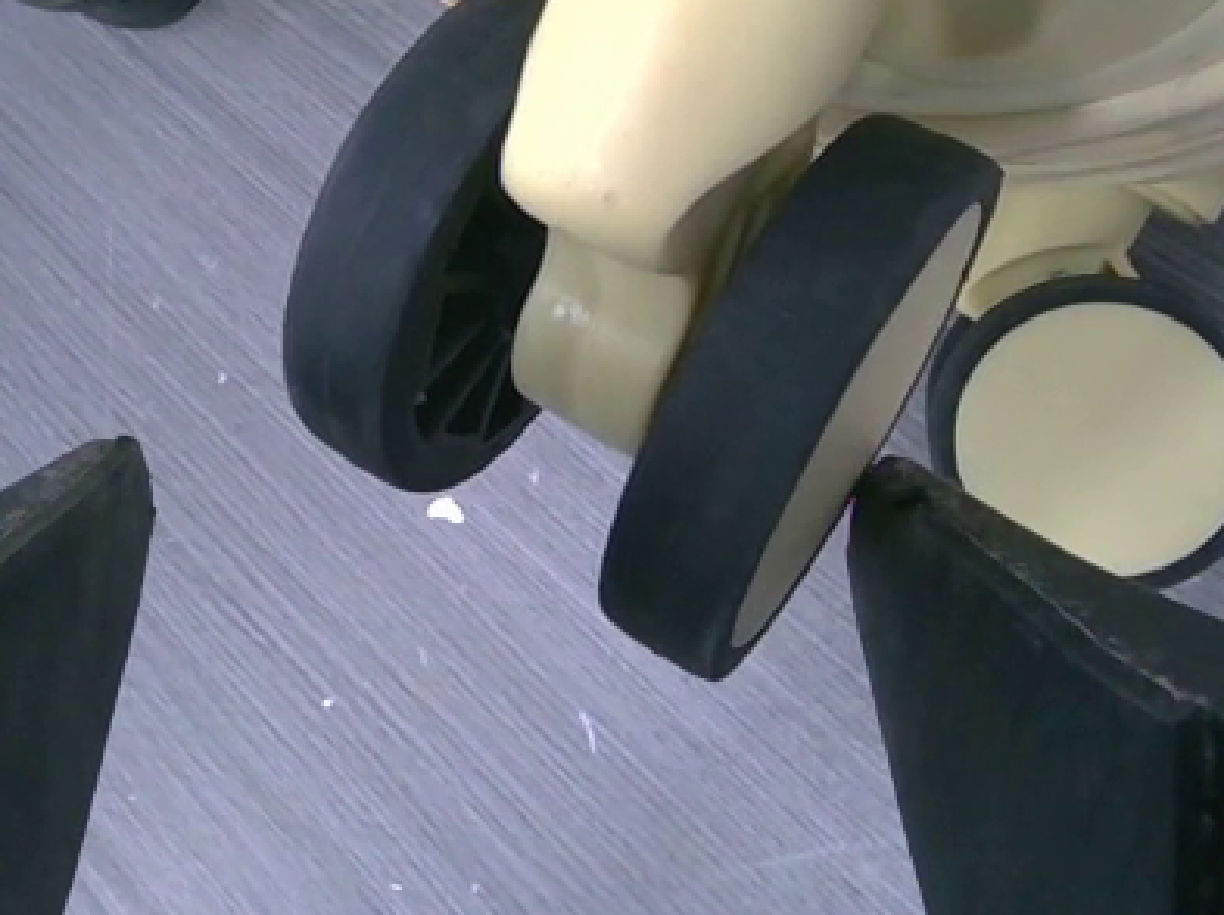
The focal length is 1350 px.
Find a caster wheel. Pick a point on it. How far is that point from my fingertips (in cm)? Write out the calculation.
Where the fingertips would meet: at (492, 485), depth ≈ 14.9 cm
Caster wheel: at (786, 390), depth ≈ 10.5 cm
Forward = object depth − fingertip depth = 10.5 − 14.9 = -4.4 cm
Right of the fingertips ≈ 2.4 cm
Down from the fingertips ≈ -1.3 cm
Distance = √(forward² + right² + down²) = √((-4.4)² + 2.4² + (-1.3)²) = 5.2 cm
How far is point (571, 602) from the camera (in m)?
0.323
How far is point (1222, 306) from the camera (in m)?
0.260
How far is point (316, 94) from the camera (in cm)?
37.3
